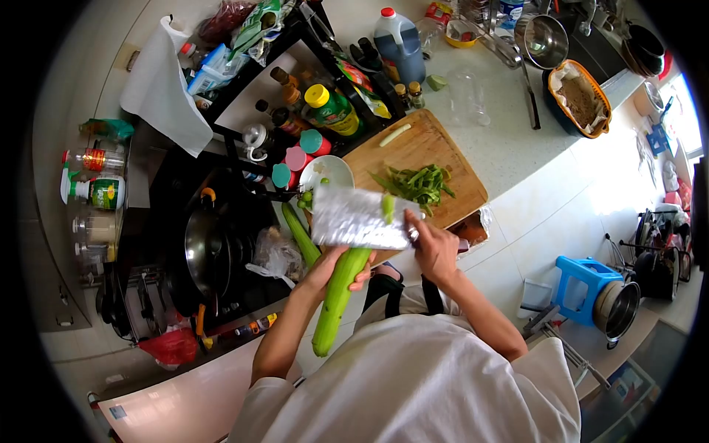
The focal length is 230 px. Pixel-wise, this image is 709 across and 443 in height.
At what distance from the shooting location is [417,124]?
1.937 ft

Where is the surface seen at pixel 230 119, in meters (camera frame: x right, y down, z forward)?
(-0.411, -0.295, 0.571)

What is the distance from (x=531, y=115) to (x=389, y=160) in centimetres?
46.6

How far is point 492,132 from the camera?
0.55 m

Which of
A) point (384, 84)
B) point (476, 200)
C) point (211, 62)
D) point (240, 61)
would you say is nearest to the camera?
point (211, 62)

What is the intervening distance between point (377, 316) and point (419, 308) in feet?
0.31

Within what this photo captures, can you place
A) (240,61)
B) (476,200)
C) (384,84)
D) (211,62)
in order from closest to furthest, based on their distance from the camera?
1. (211,62)
2. (240,61)
3. (384,84)
4. (476,200)

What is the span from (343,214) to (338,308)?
0.492ft

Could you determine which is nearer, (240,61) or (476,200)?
(240,61)

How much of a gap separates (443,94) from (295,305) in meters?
0.66

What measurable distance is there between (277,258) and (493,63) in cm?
93.9

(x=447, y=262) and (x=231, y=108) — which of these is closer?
(x=447, y=262)

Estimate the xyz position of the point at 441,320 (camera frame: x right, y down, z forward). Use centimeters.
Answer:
(14.2, 19.4, 36.5)

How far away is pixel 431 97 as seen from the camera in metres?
0.60

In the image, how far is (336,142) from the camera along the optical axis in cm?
70.0

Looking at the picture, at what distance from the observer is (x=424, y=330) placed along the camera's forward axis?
0.36m

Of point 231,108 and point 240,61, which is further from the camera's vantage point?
point 231,108

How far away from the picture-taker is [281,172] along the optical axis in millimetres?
678

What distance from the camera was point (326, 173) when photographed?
66.9cm

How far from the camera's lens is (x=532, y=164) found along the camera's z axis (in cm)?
51.0

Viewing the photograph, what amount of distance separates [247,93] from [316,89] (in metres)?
0.27

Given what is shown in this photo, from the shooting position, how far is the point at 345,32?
512 millimetres

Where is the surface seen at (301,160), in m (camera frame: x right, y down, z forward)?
(-0.189, -0.165, 0.663)
